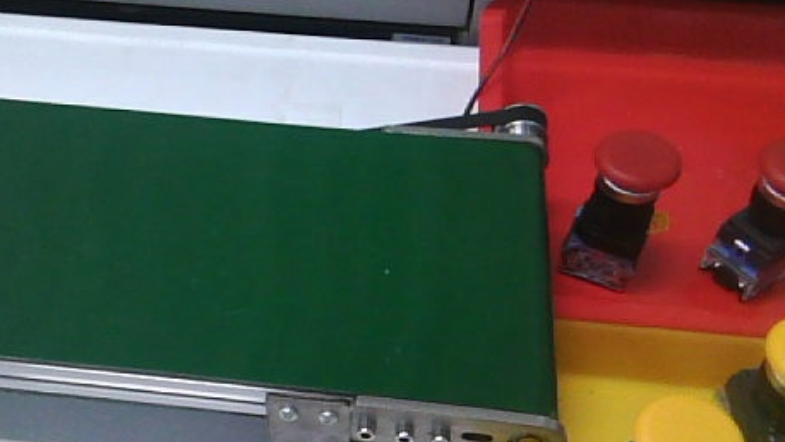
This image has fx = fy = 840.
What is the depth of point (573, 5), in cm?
51.8
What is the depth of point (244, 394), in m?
0.325
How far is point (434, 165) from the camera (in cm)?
39.1
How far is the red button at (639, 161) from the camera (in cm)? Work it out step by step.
Real span ≈ 3.7 cm
Edge pixels: (595, 161), (681, 161)
Span in pixels = 681 - 595 = 86 px
Depth = focal length × real span / span in pixels = 840 × 3.7 / 86 = 36.1 cm
